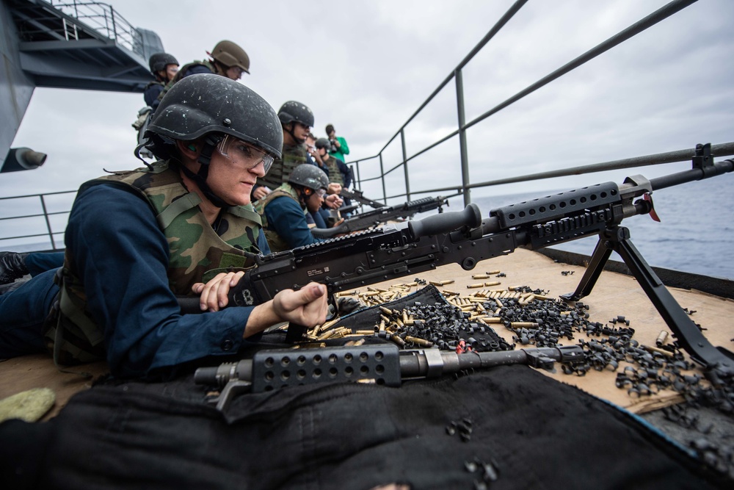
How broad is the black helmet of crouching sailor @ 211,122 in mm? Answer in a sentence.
For the black helmet of crouching sailor @ 211,122, the width is 253 mm.
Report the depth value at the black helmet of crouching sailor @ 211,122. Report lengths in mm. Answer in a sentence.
The black helmet of crouching sailor @ 211,122 appears at a camera distance of 706 mm.
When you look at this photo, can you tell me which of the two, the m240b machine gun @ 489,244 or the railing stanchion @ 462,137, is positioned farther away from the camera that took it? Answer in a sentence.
Of the m240b machine gun @ 489,244 and the railing stanchion @ 462,137, the camera is farther from the railing stanchion.
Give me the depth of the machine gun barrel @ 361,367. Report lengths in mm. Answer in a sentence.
From the lens, the machine gun barrel @ 361,367 is about 553 mm away.
